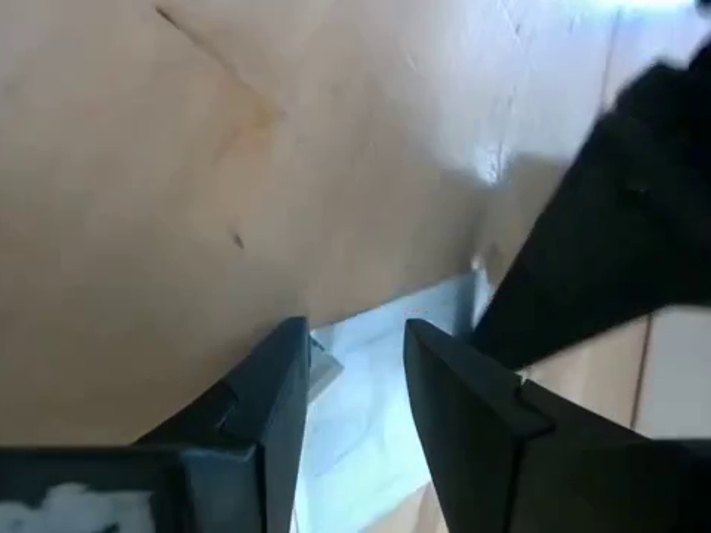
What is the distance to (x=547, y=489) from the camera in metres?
0.057

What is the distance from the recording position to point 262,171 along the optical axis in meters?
0.087

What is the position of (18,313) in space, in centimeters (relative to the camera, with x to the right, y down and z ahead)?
(-4.5, 0.6, 6.1)

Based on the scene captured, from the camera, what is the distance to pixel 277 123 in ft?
0.291

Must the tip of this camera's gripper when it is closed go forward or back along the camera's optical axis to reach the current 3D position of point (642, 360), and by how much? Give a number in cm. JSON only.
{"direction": "forward", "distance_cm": 13.1}

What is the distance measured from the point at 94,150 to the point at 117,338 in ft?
0.091

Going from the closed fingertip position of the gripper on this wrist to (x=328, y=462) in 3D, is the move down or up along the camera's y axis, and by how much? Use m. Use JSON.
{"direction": "down", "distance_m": 0.024}

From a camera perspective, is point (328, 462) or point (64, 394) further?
point (328, 462)

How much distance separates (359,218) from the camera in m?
0.106

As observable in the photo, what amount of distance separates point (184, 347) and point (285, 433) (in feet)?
0.071

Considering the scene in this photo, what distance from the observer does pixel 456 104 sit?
0.423 ft

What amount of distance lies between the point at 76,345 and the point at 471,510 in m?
0.064

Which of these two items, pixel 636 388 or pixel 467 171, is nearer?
pixel 467 171

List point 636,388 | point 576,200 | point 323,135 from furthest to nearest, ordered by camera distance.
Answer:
point 636,388
point 576,200
point 323,135

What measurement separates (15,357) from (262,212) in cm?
4.5

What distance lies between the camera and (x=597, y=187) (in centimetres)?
11.7

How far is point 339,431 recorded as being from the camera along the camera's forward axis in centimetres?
10.5

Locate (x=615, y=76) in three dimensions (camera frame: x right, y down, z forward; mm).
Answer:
(108, -79, 208)

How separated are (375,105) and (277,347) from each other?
0.057 m

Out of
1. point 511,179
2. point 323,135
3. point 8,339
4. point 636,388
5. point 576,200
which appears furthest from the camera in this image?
point 636,388

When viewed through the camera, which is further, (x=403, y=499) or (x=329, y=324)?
(x=403, y=499)

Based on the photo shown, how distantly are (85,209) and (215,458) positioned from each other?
4.4cm

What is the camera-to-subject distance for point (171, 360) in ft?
0.251

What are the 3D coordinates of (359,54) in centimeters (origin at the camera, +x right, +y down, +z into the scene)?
(0.1, -4.5, 10.2)

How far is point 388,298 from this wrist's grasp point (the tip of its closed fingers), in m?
0.013

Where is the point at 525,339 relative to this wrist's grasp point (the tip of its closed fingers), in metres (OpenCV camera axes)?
(0.041, 0.000, 0.017)

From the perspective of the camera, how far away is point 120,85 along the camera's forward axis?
0.225 feet
